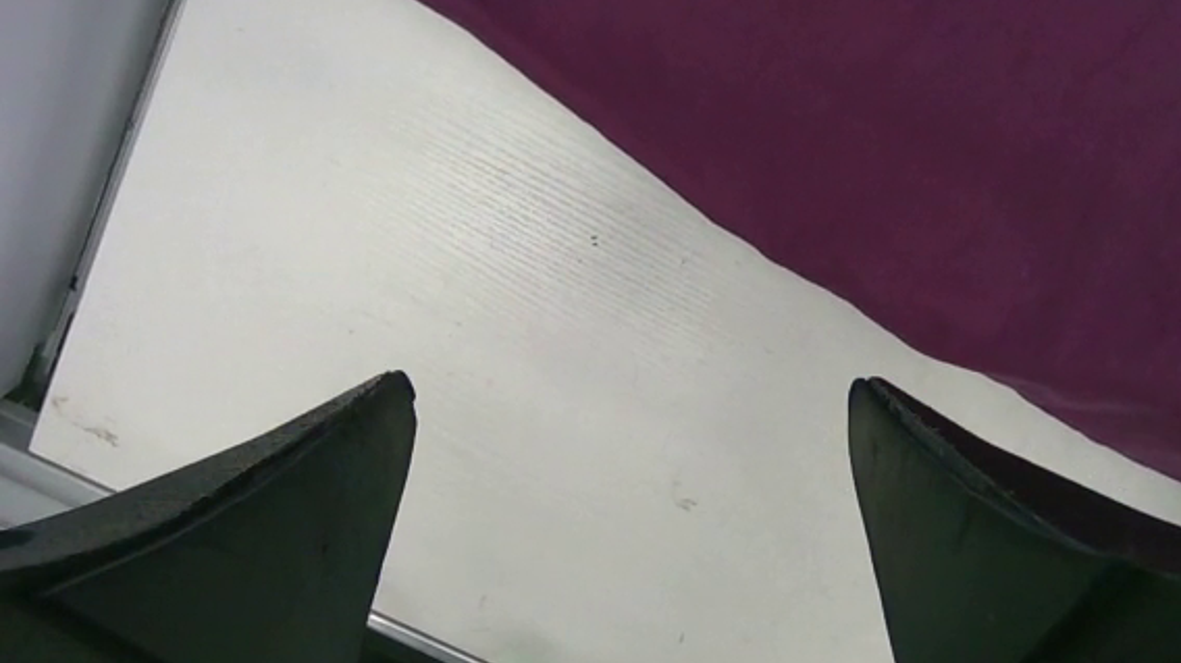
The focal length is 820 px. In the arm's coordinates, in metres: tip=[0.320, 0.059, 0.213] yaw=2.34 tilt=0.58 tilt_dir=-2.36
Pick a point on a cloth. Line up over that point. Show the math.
Cloth: at (982, 55)
Going straight down, the gripper lands at: (658, 193)
Gap right in the picture ≈ 0.123 m
Gap up in the picture ≈ 0.056 m
Picture right, in the arm's axes = (cos(yaw), sin(yaw)) = (cos(2.34), sin(2.34)) = (-0.696, 0.718)
Picture up, in the arm's axes = (-sin(yaw), cos(yaw)) = (-0.718, -0.696)
Move = gap right × picture right + gap up × picture up = 0.123 × (-0.696, 0.718) + 0.056 × (-0.718, -0.696) = (-0.126, 0.049) m
Goal = tip + move = (0.320, 0.059) + (-0.126, 0.049) = (0.194, 0.108) m
Distance to move = √((-0.126)² + 0.049²) = 0.135 m
Lined up to begin with (within 0.02 m)? 0.135 ≥ 0.02, so no
